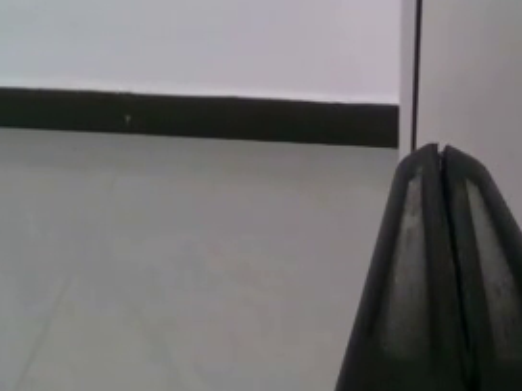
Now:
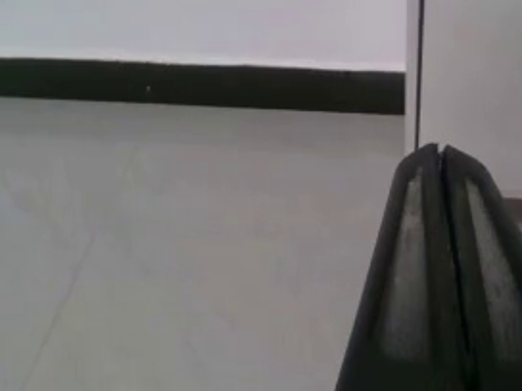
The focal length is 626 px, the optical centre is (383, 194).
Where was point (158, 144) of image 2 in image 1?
[137, 180]
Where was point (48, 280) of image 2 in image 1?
[16, 333]
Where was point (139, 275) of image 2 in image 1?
[113, 327]
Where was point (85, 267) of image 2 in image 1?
[55, 318]
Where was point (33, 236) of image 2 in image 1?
[1, 283]
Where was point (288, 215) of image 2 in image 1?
[274, 261]
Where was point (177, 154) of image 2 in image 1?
[157, 191]
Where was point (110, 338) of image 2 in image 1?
out of view
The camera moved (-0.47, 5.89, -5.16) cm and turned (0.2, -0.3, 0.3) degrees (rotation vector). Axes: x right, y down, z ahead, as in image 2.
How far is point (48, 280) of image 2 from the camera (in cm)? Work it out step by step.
Same point in image 1: (16, 333)
Lens distortion: small
Without the rotation = (16, 333) rotated by (-0.2, 0.3, -0.3) degrees = (21, 337)
Parallax in y = 337 - 280 = 57 px
Pixels from centre = 337 - 194 = 143 px
Depth = (focal length * move down - pixels from centre * move ahead) / parallax = (626 * 5.89 - 143 * (-5.16)) / 57 = (3687.14 - (-737.88)) / 57 = 4425.02 / 57 = 77.6 cm
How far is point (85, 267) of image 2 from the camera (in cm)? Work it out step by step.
Same point in image 1: (55, 318)
Lens distortion: small
Without the rotation = (55, 318) rotated by (-0.2, 0.3, -0.3) degrees = (60, 322)
Parallax in y = 322 - 267 = 55 px
Pixels from centre = 322 - 194 = 128 px
Depth = (focal length * move down - pixels from centre * move ahead) / parallax = (626 * 5.89 - 128 * (-5.16)) / 55 = (3687.14 - (-660.48)) / 55 = 4347.62 / 55 = 79.0 cm
